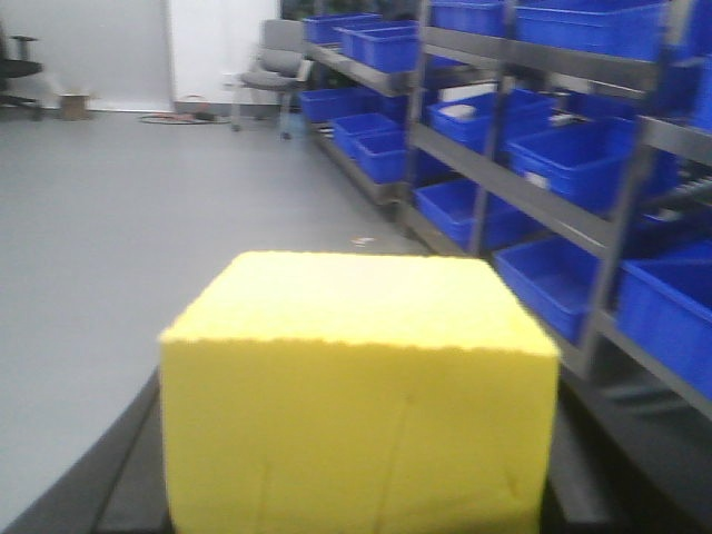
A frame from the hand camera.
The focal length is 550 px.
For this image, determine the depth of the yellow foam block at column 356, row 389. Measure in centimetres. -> 7.2 cm
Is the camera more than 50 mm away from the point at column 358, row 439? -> Yes
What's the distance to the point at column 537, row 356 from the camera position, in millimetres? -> 73 mm
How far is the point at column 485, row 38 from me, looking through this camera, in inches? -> 64.6 in
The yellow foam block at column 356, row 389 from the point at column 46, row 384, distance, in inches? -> 71.5 in
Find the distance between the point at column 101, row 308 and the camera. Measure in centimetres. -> 195.0 cm
